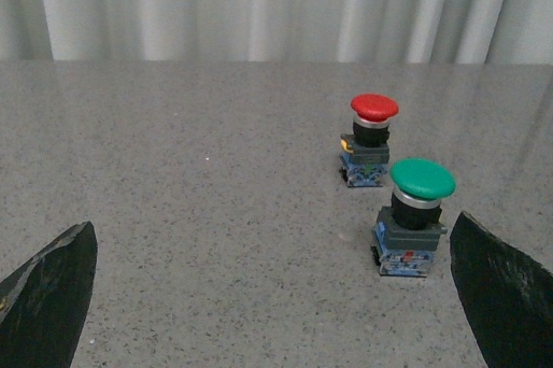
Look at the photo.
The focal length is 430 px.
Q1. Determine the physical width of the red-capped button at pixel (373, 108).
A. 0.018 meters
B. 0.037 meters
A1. B. 0.037 meters

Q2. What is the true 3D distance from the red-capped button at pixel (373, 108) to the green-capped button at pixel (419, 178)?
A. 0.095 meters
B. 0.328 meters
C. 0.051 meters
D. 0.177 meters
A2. A. 0.095 meters

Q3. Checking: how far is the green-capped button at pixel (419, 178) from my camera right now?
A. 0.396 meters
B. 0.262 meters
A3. B. 0.262 meters

